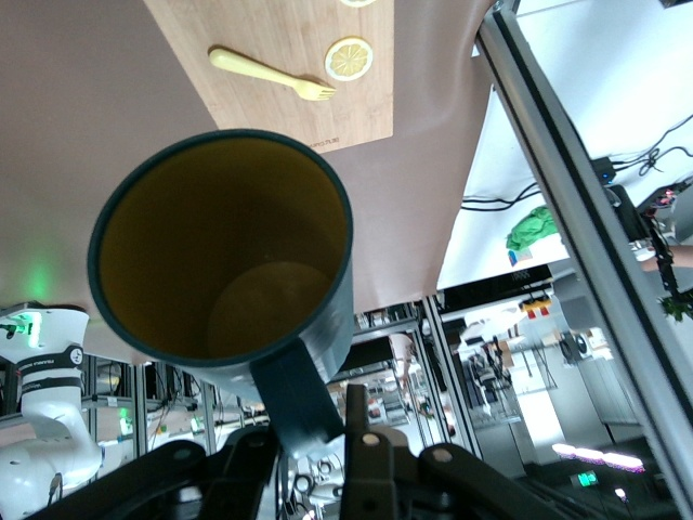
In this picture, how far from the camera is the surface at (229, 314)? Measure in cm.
21.0
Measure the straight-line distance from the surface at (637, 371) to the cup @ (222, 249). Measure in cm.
34.5
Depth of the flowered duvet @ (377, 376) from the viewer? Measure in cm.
Not in the image
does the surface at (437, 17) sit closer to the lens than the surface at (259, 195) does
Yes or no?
No
